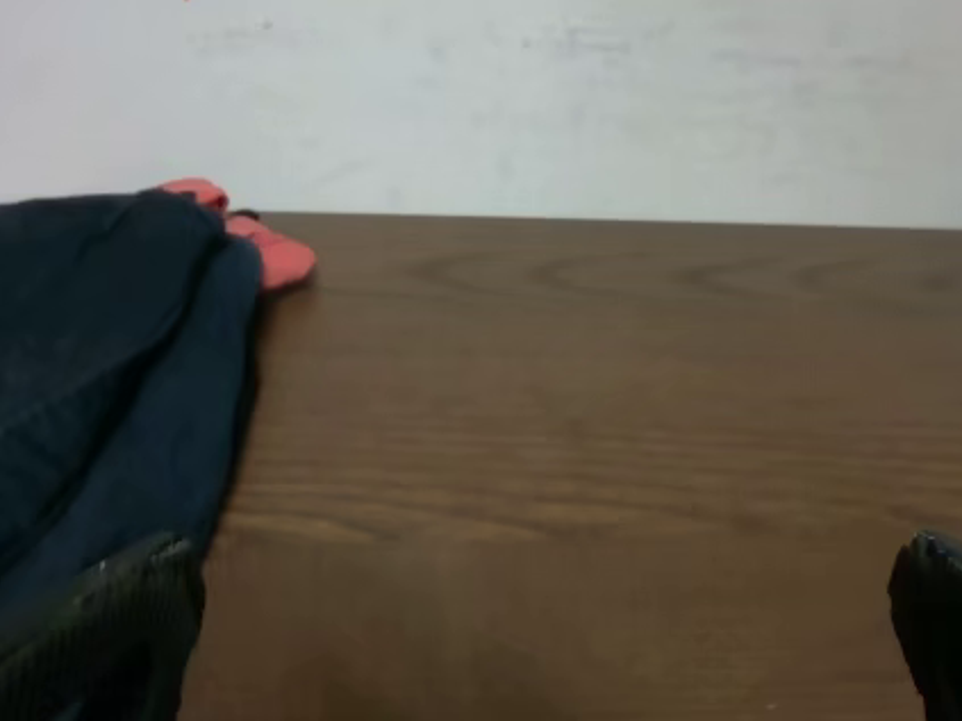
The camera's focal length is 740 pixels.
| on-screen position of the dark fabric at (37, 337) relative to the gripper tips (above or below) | Above. |
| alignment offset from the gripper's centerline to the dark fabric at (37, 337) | 24 cm left, then 9 cm down. |
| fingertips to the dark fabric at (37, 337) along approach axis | 23 cm. |
